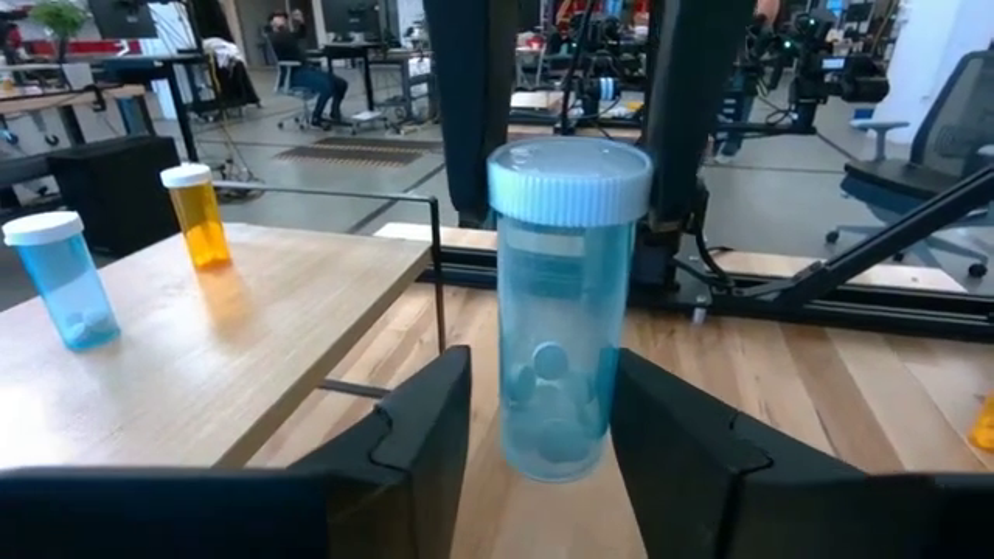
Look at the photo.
The horizontal offset in the image from the tool tip to the yellow bottle at column 188, row 184 is 195 mm to the left.
The remaining forward travel before the fingers are even with the yellow bottle at column 188, row 184 is 201 mm.
Looking through the wrist camera, the vertical separation between the gripper's forward line and the yellow bottle at column 188, row 184 is 10 mm up.
Getting the TCP in line with the blue bottle at column 570, row 184 takes 0 mm to the right and 44 mm up.
